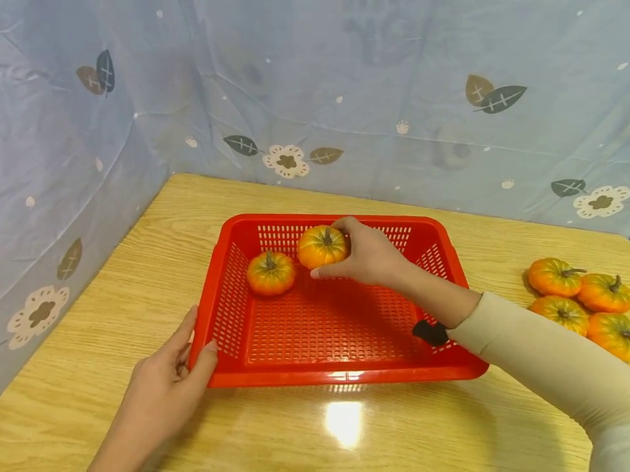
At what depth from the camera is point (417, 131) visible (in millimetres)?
513

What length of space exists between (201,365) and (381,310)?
10.97 inches

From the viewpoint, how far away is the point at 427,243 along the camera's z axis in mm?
488

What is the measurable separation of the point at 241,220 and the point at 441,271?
0.314 m

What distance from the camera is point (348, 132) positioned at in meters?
0.538

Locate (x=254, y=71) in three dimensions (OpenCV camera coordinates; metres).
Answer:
(-0.092, -0.278, 0.476)

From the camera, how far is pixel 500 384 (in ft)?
1.399

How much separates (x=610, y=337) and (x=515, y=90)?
1.404ft

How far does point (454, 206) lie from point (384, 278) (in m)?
0.385

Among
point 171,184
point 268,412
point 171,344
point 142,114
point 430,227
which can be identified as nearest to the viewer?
point 171,344

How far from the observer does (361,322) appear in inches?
18.86

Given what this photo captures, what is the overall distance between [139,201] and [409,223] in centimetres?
48.9

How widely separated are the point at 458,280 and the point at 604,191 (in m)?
0.407

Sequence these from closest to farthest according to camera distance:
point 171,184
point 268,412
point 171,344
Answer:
point 171,344
point 268,412
point 171,184

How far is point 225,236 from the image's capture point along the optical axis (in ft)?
1.482

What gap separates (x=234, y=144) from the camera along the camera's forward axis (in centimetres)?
60.5

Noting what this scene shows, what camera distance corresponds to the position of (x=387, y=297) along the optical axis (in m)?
0.508

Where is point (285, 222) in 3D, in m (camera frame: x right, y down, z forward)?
(-0.045, -0.024, 0.482)

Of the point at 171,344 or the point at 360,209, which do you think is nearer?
the point at 171,344

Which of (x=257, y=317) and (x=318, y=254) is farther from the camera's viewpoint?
(x=257, y=317)

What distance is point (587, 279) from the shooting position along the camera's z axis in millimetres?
491

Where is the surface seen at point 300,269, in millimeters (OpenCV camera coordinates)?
(-25, 67, 551)
